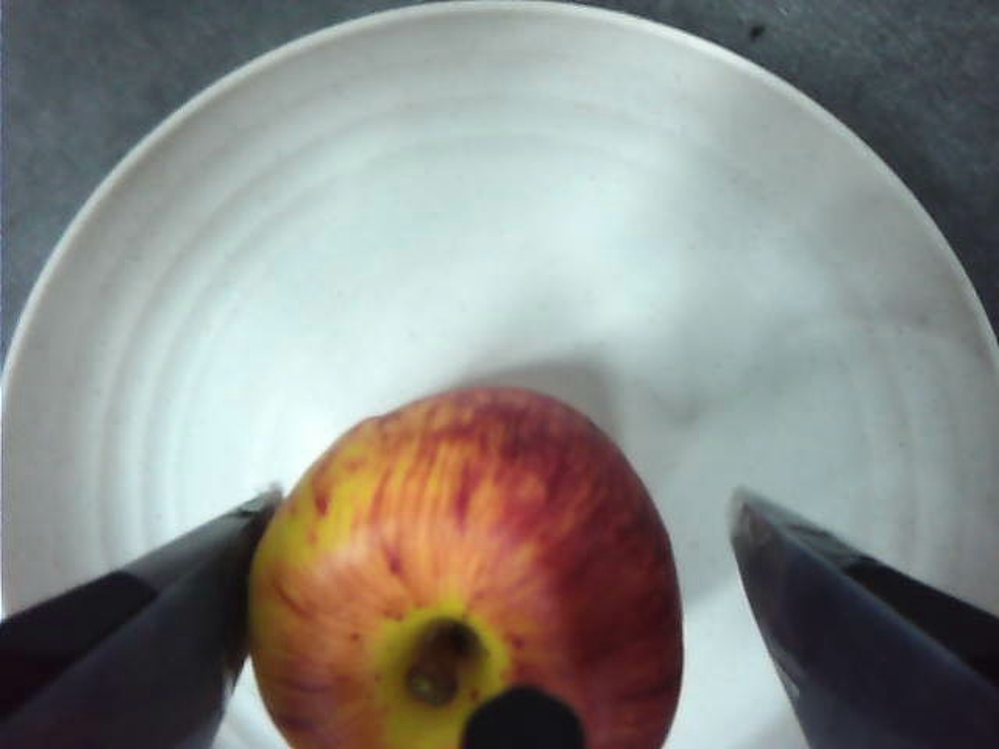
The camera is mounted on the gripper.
tool-frame planar TCP move to the plate at (467, 189) = 0.009 metres to the left, 0.055 metres up
distance from fingertips to the apple at (467, 564) = 0.042 metres
gripper advance to level with the plate at (467, 189) = 0.040 metres
